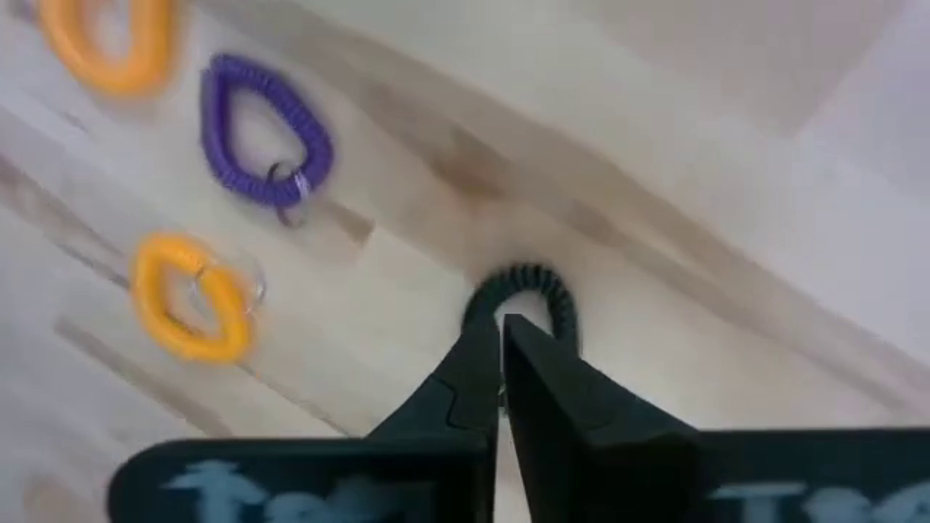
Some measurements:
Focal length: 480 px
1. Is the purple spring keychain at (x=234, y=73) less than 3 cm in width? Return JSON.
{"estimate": false}
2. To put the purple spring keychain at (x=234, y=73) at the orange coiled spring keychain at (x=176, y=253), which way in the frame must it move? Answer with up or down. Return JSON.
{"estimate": "down"}
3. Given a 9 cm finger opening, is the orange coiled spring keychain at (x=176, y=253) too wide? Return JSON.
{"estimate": false}
